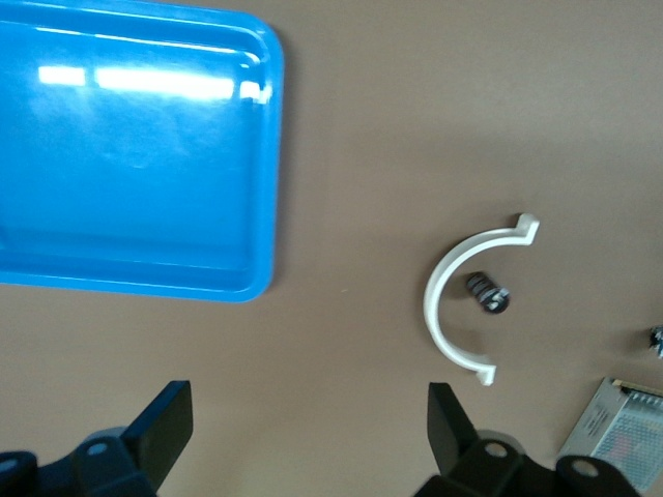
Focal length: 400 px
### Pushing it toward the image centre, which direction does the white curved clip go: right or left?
Left

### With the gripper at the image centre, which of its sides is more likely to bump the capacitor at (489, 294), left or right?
Right

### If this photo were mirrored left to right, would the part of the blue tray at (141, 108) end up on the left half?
No

